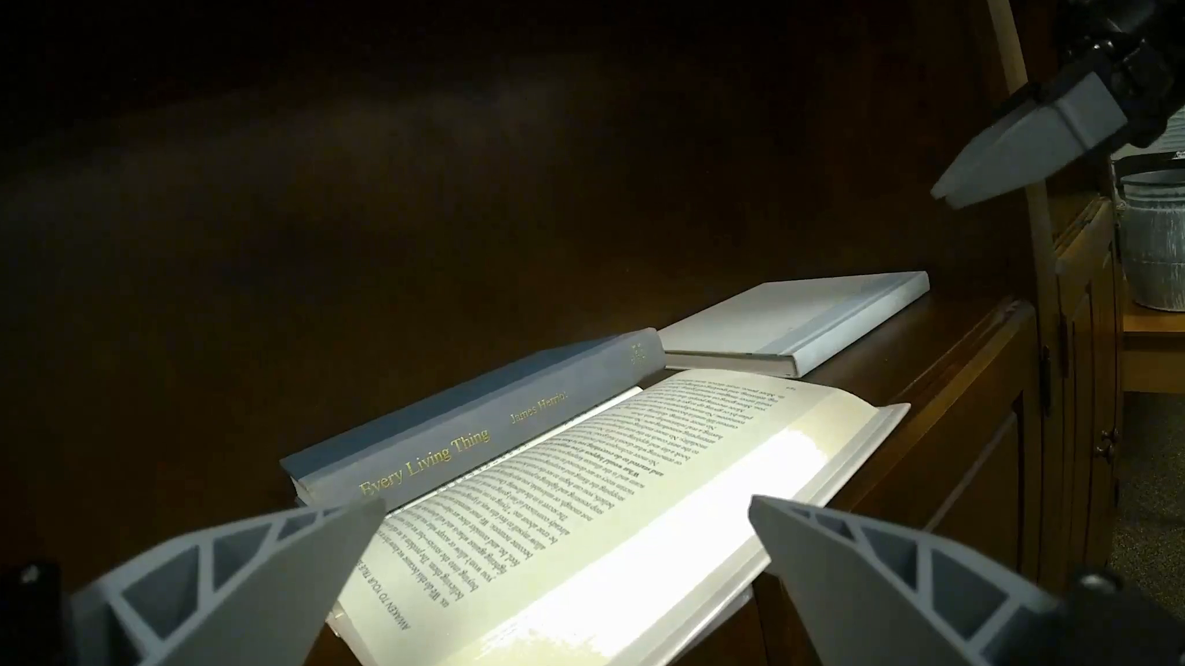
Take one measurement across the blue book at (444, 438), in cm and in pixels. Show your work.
Actual size ≈ 24.3 cm
Edges: (301, 499), (662, 347)
Apparent size = √((662 − 301)² + (499 − 347)²) = 392 px
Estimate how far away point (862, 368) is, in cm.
39.0
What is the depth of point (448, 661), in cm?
16.0
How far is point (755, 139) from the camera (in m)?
0.651
